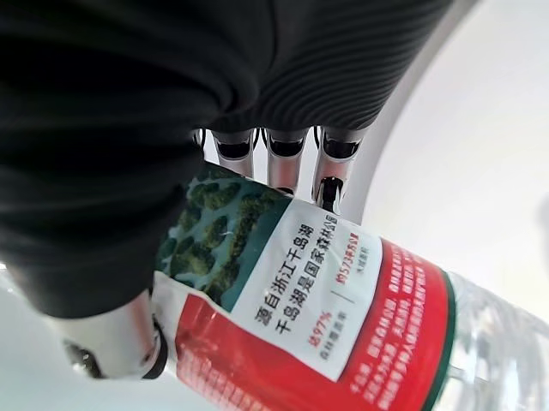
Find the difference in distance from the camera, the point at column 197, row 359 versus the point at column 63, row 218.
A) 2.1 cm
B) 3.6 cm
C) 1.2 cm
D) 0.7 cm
B
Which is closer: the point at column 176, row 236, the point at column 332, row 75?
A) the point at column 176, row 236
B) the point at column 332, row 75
B
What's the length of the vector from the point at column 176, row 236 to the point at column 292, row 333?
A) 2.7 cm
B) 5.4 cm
B
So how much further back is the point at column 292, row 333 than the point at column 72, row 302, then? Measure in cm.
2.1 cm
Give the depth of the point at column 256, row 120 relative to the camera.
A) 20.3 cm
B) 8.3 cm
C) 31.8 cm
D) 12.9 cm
B
